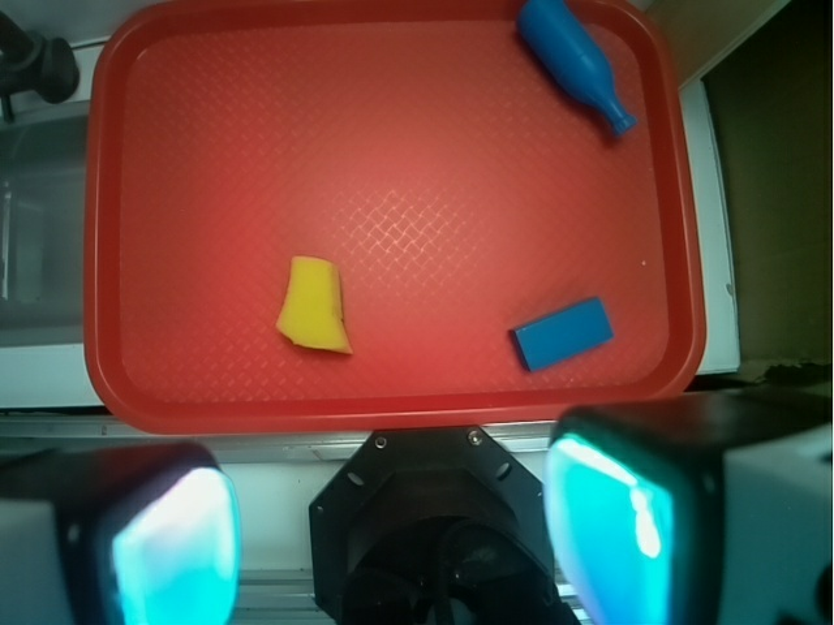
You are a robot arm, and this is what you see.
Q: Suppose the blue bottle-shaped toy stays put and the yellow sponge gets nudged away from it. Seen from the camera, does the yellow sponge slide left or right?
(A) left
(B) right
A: (A) left
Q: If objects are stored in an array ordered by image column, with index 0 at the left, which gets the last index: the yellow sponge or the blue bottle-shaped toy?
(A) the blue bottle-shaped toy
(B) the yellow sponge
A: (A) the blue bottle-shaped toy
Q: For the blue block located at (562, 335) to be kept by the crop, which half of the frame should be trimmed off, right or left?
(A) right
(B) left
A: (B) left
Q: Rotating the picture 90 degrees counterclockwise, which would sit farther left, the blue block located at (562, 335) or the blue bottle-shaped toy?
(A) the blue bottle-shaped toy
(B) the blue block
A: (A) the blue bottle-shaped toy
